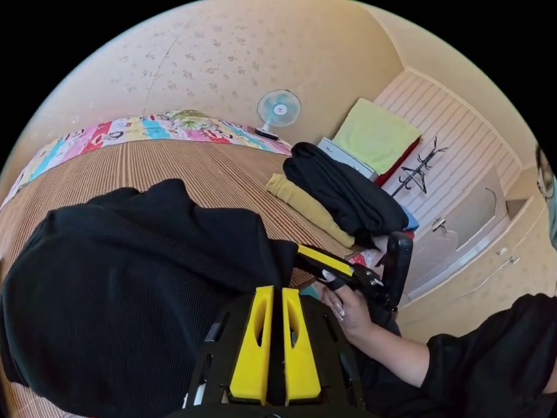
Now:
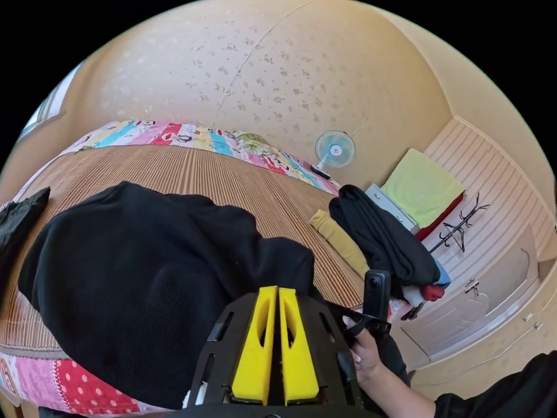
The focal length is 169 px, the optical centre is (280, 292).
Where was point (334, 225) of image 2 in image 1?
[292, 187]
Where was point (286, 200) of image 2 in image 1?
[236, 170]
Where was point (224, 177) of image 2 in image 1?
[163, 162]
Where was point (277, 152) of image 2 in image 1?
[217, 122]
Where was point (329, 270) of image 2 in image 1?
[295, 233]
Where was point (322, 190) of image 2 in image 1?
[272, 153]
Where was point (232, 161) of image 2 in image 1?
[170, 143]
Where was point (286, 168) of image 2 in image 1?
[230, 137]
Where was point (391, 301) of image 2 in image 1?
[364, 252]
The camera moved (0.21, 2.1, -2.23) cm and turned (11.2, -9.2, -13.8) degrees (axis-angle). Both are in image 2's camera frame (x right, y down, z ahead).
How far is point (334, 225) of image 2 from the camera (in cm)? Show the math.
Match in image 1: (292, 187)
Lens distortion: too large to triangulate
Estimated depth ≈ 58.8 cm
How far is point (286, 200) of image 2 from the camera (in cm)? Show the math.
Match in image 1: (236, 170)
Lens distortion: too large to triangulate
Estimated depth ≈ 67.8 cm
